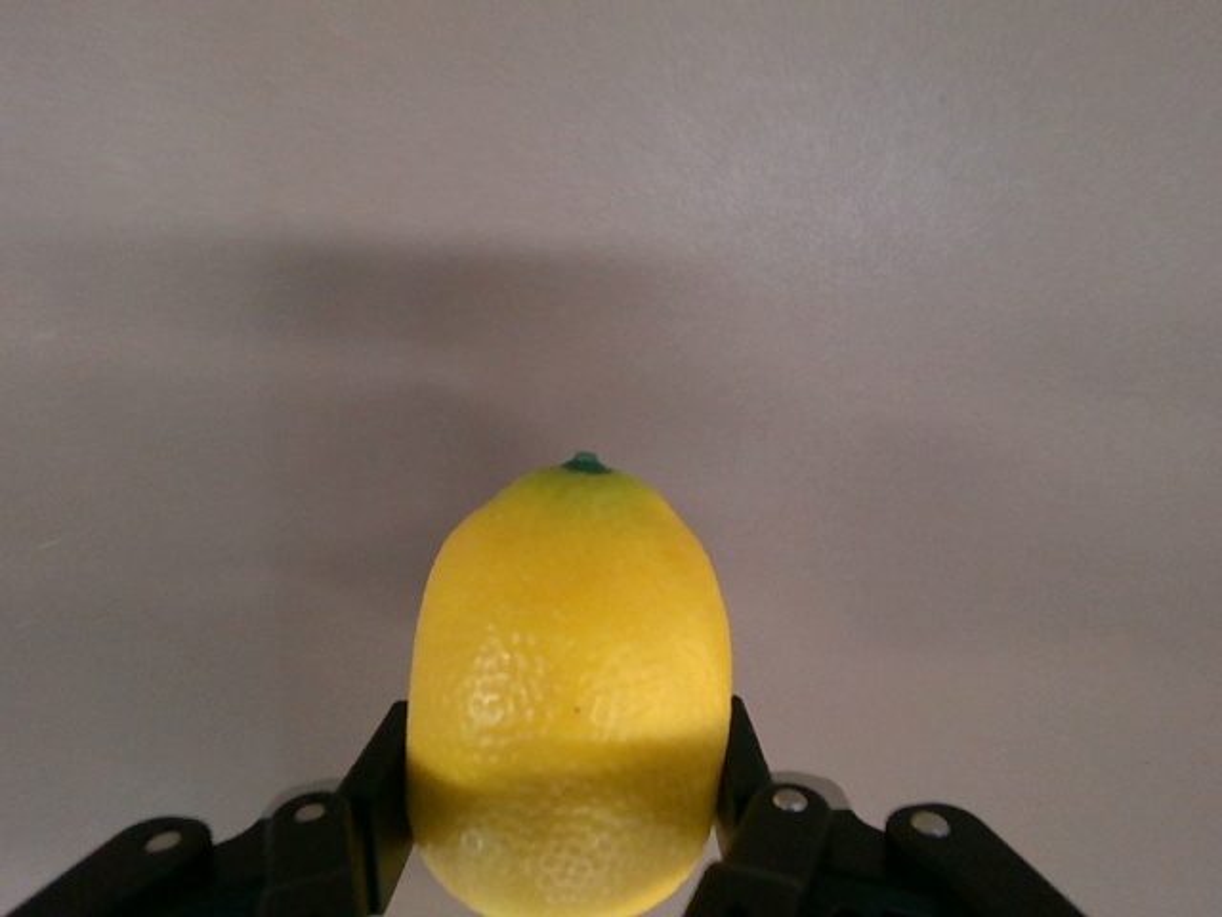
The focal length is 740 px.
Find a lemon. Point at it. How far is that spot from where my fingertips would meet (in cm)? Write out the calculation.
Where the fingertips would meet: at (567, 730), depth ≈ 16.4 cm
Lemon: at (569, 696), depth ≈ 11.4 cm
Ahead = object depth - fingertip depth = 11.4 - 16.4 = -5.0 cm
Right of the fingertips ≈ 0.4 cm
Down from the fingertips ≈ -2.3 cm
Distance = √(ahead² + right² + down²) = √((-5.0)² + 0.4² + (-2.3)²) = 5.5 cm
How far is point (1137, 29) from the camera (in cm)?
22.0
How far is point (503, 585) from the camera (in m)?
0.121
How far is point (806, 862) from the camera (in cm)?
9.8
